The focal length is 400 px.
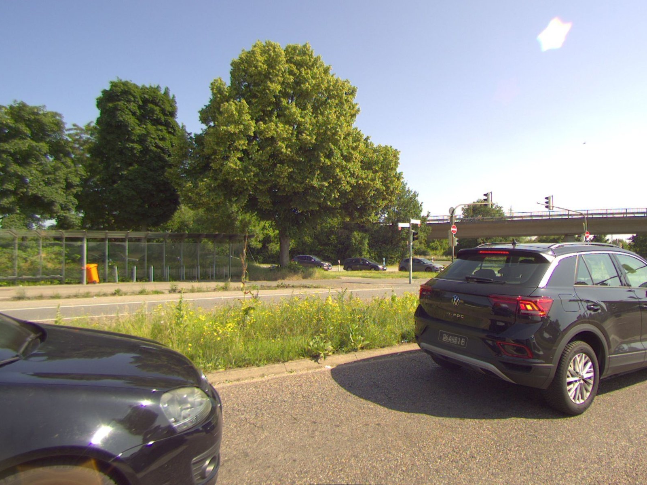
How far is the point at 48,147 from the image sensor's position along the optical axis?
84.5ft

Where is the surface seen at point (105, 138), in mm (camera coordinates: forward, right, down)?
(27030, -14290, -6572)

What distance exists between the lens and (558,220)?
5726 cm

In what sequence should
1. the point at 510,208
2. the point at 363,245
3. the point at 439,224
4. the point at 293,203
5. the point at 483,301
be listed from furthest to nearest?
the point at 439,224, the point at 510,208, the point at 363,245, the point at 293,203, the point at 483,301

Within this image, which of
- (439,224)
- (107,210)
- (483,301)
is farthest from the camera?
(439,224)

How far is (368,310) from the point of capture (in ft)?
21.8

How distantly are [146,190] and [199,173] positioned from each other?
20.5 ft

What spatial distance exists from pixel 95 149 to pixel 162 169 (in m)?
4.78

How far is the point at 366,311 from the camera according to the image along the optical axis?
21.1 ft

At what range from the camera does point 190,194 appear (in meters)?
22.0

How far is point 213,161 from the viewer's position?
2260 centimetres

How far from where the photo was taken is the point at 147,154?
27.0 m

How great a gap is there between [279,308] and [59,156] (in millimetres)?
27180

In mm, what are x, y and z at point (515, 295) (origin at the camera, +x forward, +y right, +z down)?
(3538, 1748, 464)

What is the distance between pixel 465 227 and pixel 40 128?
177 feet

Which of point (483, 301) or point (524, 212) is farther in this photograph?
point (524, 212)

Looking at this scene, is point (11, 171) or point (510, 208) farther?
point (510, 208)

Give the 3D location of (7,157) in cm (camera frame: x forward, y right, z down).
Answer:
(2364, -1793, -462)

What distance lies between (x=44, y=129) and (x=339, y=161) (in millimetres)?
18813

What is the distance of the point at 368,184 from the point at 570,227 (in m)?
49.2

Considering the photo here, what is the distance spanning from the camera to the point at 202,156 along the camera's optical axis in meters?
25.4

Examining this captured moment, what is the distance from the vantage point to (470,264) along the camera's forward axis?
15.4ft

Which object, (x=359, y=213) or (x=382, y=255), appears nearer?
(x=359, y=213)
